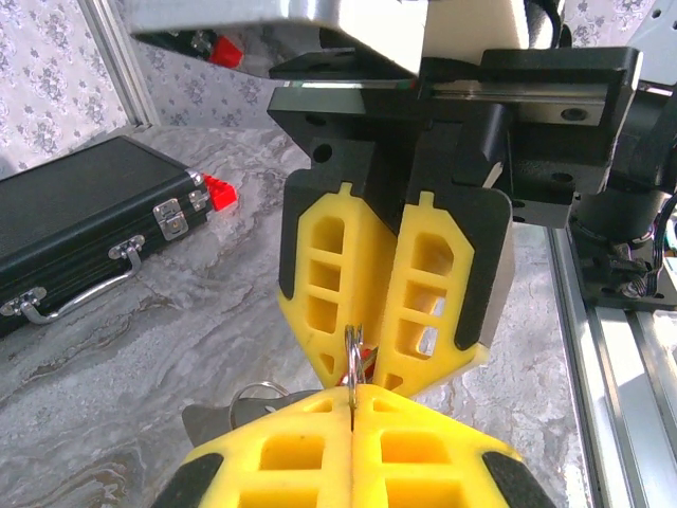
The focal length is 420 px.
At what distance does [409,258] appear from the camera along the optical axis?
0.107 m

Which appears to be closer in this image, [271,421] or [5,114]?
[271,421]

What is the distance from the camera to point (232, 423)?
276mm

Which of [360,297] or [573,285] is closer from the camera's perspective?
[360,297]

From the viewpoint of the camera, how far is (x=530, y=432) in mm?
265

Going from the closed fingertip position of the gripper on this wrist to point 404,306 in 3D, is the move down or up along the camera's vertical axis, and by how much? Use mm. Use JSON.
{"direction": "up", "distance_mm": 21}

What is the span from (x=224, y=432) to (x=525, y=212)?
0.805 ft

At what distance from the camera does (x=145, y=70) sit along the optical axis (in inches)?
30.69

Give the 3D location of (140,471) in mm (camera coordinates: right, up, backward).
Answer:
(-133, -141, -268)

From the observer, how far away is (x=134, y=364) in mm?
335

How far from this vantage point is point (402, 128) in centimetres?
11.2

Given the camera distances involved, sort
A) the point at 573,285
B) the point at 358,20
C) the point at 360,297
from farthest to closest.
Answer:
the point at 573,285
the point at 360,297
the point at 358,20

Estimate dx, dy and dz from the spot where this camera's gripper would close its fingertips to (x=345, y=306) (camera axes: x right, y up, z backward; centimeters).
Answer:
(-0.1, 2.0, -2.4)

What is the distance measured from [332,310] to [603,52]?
94 mm

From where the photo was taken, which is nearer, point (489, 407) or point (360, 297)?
point (360, 297)

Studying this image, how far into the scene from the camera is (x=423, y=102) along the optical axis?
0.351 ft

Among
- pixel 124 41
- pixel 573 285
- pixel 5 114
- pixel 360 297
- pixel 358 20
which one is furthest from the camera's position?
pixel 124 41

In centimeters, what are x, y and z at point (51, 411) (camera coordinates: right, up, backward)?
(-22.0, -11.7, -30.8)

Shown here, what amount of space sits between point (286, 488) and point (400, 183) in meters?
0.099

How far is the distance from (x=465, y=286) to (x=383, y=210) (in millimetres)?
37

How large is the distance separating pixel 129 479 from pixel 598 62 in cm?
32.1

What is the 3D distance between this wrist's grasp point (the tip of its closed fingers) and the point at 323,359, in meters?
0.031

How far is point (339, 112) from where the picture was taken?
0.115 meters

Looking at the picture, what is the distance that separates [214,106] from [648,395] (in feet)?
2.566

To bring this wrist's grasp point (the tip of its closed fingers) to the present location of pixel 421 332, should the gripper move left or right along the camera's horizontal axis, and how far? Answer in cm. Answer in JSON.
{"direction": "right", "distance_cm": 2.0}

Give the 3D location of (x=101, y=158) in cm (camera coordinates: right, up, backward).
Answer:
(-29.0, 11.5, -49.1)

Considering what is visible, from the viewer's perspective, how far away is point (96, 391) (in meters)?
0.319
